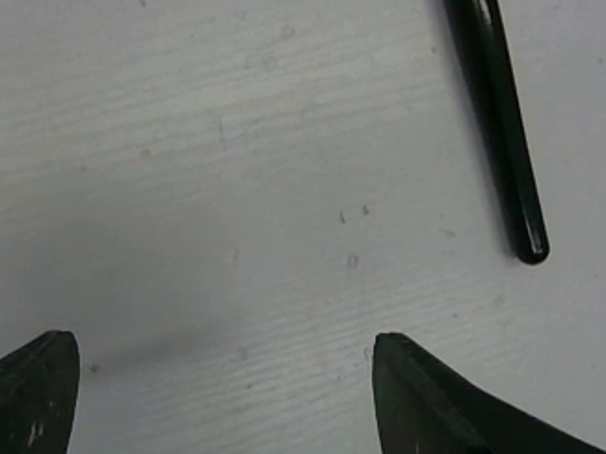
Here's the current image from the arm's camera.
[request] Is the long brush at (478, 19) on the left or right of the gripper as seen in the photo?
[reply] right
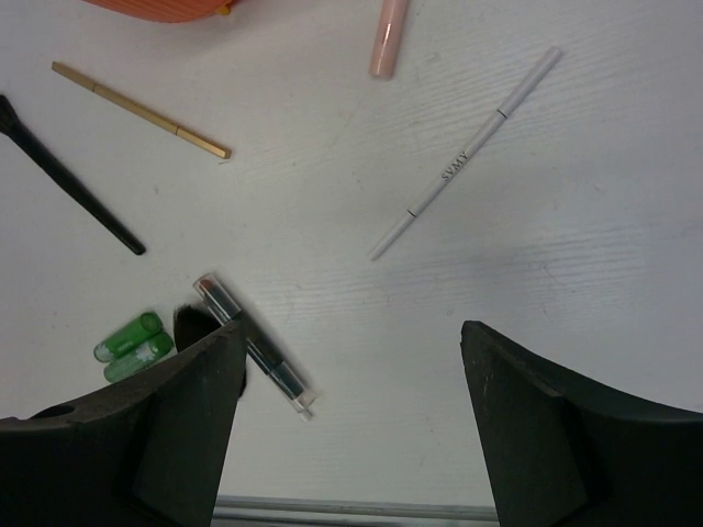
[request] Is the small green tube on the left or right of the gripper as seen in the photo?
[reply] left
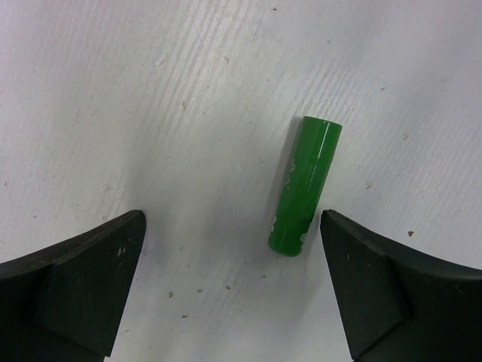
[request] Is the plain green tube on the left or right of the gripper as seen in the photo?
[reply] right
